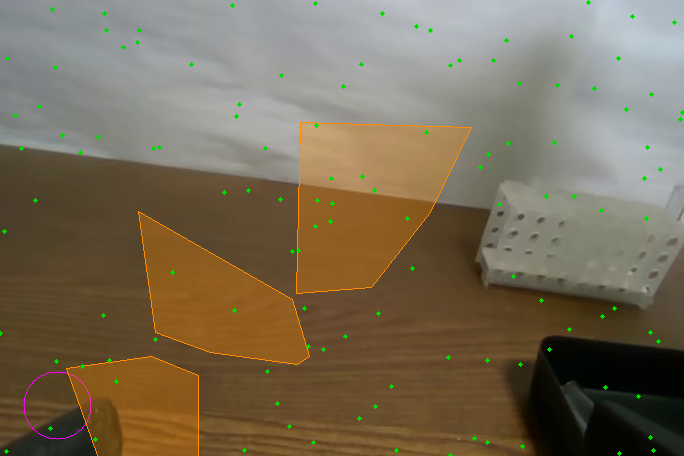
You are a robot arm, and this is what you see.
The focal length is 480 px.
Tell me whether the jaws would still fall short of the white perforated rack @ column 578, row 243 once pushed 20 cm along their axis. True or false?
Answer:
true
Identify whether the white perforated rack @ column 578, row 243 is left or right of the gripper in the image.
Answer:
right
